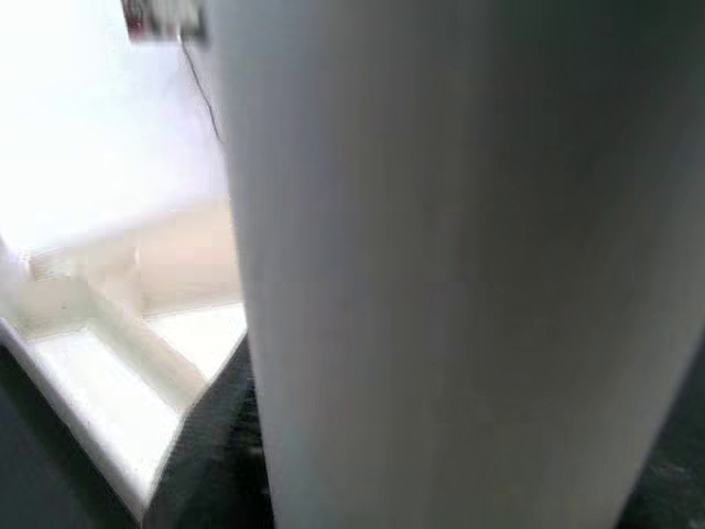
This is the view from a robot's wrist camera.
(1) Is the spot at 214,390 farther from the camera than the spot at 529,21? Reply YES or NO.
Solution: YES
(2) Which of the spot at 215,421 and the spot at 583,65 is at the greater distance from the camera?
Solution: spot at 215,421
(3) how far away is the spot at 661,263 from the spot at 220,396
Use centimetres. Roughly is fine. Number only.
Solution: 6
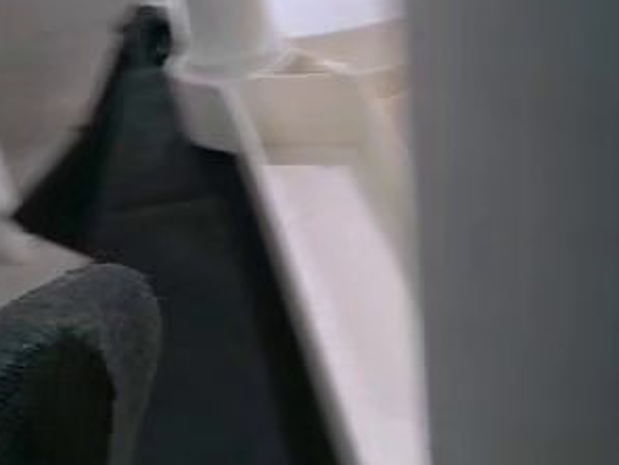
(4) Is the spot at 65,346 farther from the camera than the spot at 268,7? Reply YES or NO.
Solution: NO
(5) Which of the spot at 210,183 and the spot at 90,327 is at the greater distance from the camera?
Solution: spot at 210,183
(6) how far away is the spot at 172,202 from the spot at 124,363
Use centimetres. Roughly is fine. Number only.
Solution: 25
